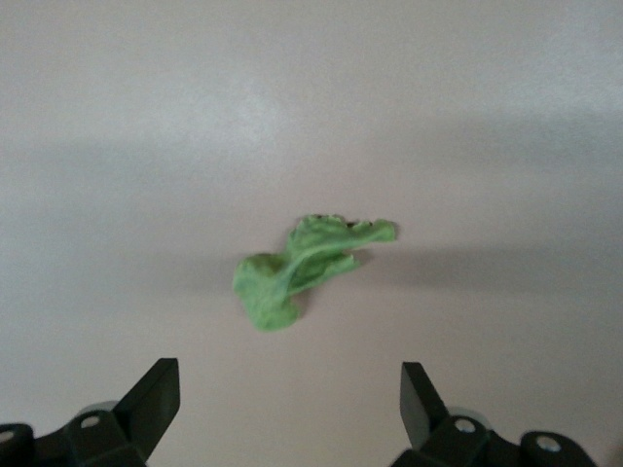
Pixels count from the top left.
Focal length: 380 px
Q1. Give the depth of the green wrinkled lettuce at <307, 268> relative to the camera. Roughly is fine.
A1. 11 in

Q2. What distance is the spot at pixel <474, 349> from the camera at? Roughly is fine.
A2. 12 in

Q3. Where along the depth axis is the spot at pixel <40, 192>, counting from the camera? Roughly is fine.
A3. 12 in

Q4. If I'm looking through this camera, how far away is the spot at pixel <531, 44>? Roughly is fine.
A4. 9 in

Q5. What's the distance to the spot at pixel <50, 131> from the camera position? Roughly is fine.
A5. 12 in

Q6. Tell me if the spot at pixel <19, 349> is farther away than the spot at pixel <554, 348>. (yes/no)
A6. Yes

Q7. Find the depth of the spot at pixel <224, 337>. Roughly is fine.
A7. 13 in

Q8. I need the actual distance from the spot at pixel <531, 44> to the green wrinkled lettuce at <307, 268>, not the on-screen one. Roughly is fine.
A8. 8 in

